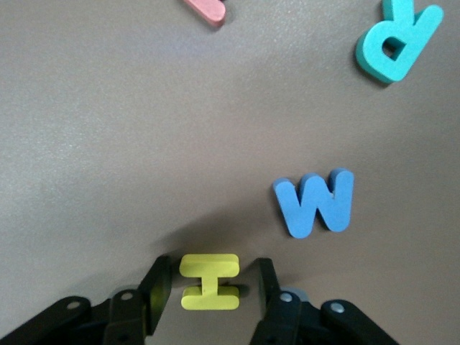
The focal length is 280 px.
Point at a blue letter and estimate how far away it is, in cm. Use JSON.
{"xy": [333, 205], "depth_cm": 13.8}
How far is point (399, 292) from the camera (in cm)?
15.7
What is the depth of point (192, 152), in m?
0.138
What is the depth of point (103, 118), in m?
0.134
